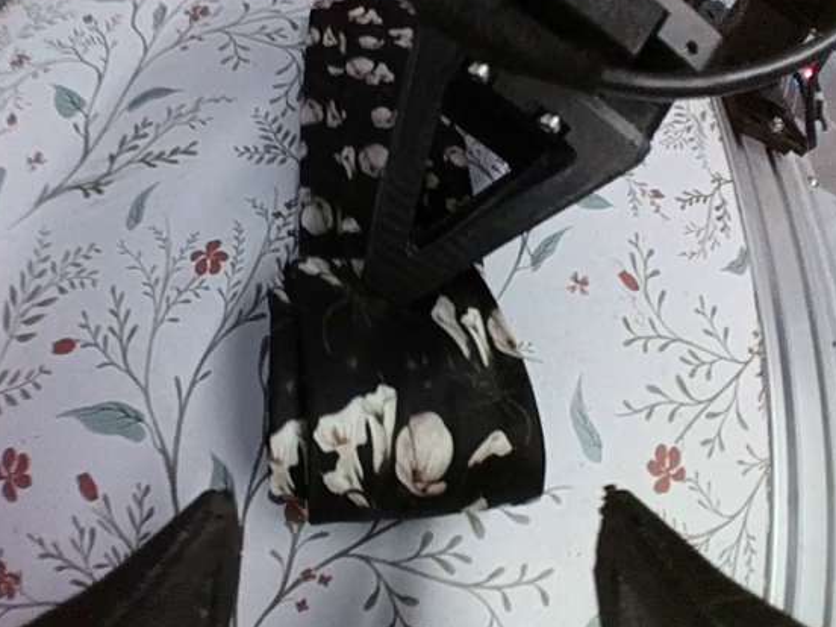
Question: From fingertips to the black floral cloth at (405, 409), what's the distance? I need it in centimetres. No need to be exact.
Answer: 3 cm

